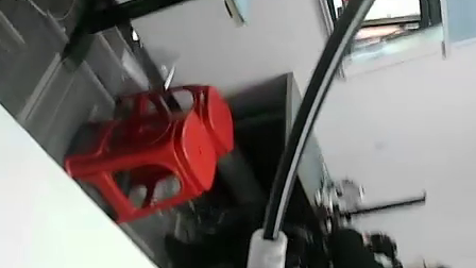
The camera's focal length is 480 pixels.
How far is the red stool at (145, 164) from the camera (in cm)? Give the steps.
Physical size ≈ 47.2 cm
Edge pixels: (109, 201), (196, 114)
Apparent size = √((196 − 109)² + (201 − 114)²) = 123 px
Distance = focal length × physical size ÷ apparent size = 480 × 47.2 ÷ 123 = 184.2 cm
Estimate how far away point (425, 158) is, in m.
2.945
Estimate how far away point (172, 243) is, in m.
2.358
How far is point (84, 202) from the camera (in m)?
0.615
